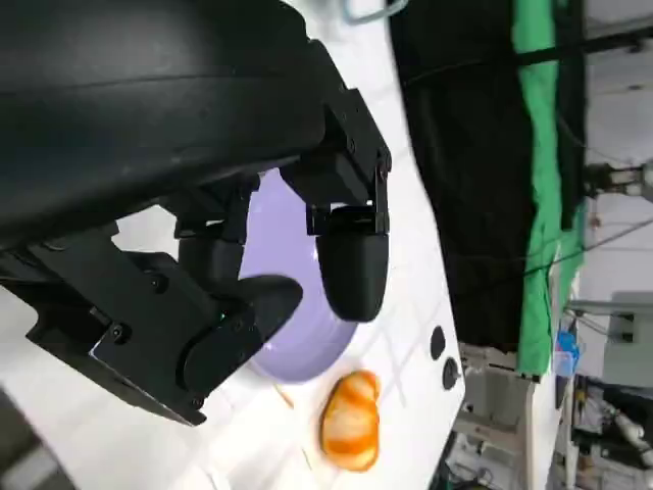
Q1. In this picture, how far from the camera is the plate at pixel column 297, row 338? Answer in a sentence.
A1. It's roughly 378 millimeters from the lens.

Q2. Determine whether point column 547, row 404 is positioned at a distance of less than 870 millimeters from the camera. Reply YES or NO.
A2. NO

Q3. Camera distance of point column 273, row 248? Answer in a sentence.
A3. I'd say 357 millimeters.

Q4. Depth of point column 55, row 436 from the viewer? Answer in a sentence.
A4. That's 218 millimeters.

Q5. How far is point column 41, row 389 from where the picture was taken? Tell me briefly.
A5. Close to 213 millimeters.

Q6. At what distance from the camera does point column 297, row 225 appear? Tell me briefly.
A6. Roughly 381 millimeters from the viewpoint.

